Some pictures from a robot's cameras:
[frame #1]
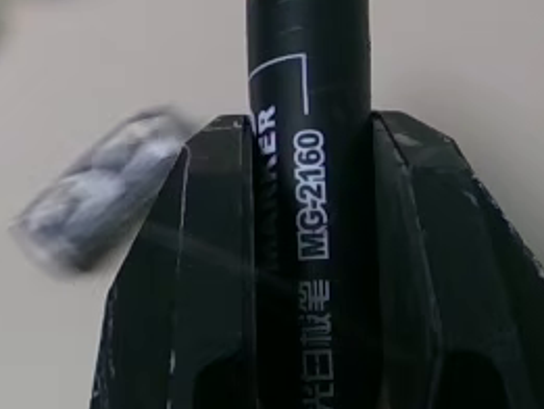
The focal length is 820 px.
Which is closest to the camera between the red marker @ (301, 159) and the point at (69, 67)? The red marker @ (301, 159) is closest.
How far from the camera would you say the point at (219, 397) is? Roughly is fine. Approximately 0.08 metres.
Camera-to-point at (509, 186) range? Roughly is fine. It's about 0.20 metres away.
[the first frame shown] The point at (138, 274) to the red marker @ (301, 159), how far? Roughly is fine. roughly 0.03 metres
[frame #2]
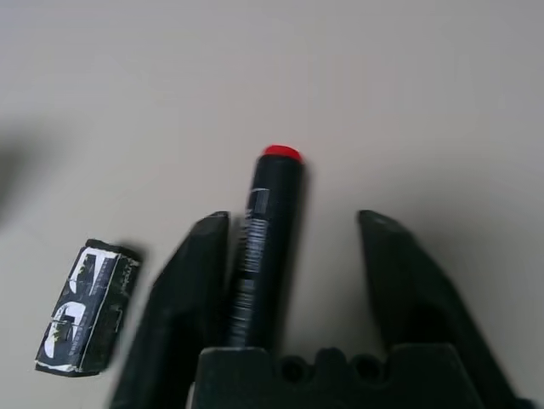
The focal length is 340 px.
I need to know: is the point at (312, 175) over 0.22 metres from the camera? nope
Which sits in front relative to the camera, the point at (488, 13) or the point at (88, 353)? The point at (88, 353) is in front.
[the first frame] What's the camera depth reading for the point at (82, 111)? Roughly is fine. Roughly 0.22 metres from the viewpoint.
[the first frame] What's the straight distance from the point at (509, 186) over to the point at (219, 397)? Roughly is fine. I'd say 0.14 metres.
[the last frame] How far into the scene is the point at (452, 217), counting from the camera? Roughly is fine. The camera is 0.11 metres from the point at (452, 217).
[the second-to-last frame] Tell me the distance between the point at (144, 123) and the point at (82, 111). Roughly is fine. ~0.02 metres
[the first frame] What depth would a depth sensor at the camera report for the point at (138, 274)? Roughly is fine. Approximately 0.09 metres.
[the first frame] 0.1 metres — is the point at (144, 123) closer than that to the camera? nope
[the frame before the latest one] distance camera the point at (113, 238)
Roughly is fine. That's 0.20 metres.
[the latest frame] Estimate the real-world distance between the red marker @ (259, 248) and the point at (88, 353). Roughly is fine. Close to 0.06 metres.
